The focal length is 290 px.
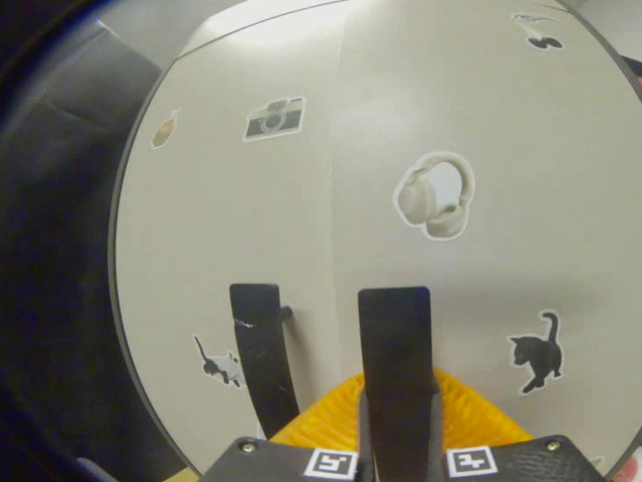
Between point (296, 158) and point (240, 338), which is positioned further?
point (296, 158)

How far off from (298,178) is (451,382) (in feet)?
0.52

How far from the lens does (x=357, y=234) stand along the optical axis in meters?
0.16

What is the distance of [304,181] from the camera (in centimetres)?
17.6

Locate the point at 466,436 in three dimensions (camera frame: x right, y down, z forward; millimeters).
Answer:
(42, 74, 63)

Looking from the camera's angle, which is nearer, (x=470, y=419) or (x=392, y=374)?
(x=470, y=419)

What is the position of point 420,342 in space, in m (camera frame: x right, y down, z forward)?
(0.040, 0.048, 0.106)

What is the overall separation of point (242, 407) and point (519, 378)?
202 mm

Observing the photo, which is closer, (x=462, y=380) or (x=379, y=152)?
(x=462, y=380)

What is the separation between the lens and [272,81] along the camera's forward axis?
202 mm

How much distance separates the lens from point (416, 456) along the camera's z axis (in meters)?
0.10

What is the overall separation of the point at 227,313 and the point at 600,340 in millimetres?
245

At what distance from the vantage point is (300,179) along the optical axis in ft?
0.58

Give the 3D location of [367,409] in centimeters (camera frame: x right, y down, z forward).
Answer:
(1.4, 7.7, 9.5)

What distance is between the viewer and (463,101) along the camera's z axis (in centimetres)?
14.2

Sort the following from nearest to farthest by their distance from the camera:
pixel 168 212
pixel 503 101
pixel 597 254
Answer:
pixel 597 254
pixel 503 101
pixel 168 212

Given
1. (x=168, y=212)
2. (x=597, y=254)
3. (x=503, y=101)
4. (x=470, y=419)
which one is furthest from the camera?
(x=168, y=212)

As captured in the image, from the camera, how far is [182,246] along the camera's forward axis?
8.22 inches

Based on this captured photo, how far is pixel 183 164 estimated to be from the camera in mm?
219

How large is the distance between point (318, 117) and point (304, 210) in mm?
74

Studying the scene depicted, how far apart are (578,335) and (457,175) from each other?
0.423ft

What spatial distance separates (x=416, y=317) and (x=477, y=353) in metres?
0.06

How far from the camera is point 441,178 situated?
0.14 m
